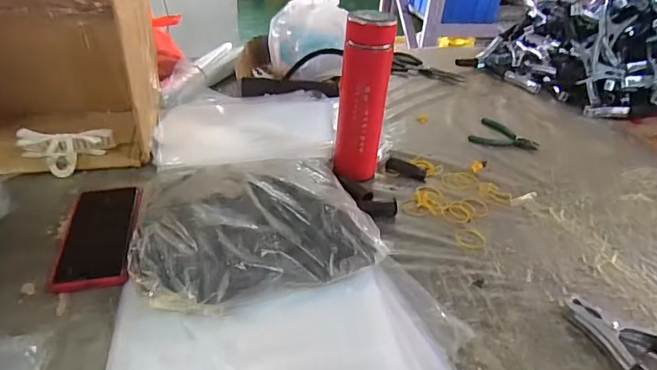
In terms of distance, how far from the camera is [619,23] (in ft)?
3.147

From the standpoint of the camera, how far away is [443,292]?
50.9cm

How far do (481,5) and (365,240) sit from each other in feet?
6.733

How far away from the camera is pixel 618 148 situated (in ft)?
2.758

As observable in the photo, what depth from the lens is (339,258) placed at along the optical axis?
0.494m

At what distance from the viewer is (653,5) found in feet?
3.144

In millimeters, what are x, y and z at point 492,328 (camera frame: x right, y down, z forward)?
(171, 151, 474)

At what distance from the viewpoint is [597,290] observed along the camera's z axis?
1.739ft

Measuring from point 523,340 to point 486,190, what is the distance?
263mm

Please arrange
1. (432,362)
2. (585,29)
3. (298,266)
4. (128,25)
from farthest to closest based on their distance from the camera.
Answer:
(585,29), (128,25), (298,266), (432,362)

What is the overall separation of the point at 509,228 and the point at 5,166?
2.291ft

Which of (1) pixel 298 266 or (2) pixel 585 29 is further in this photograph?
(2) pixel 585 29

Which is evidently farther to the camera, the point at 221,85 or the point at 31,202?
the point at 221,85

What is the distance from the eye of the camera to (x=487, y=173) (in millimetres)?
711

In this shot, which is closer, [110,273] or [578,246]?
[110,273]

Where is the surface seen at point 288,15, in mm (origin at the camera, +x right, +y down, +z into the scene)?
(-72, -306, 819)

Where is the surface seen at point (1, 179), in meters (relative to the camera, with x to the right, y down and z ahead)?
(-0.439, -0.008, 0.607)

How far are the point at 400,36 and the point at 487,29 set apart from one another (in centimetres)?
47.9

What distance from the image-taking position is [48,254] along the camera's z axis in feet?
1.722

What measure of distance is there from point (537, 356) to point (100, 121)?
722 mm

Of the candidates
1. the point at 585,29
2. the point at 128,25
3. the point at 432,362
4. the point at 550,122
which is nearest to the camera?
the point at 432,362

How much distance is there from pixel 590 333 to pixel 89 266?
1.751 feet

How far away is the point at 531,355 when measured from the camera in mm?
450
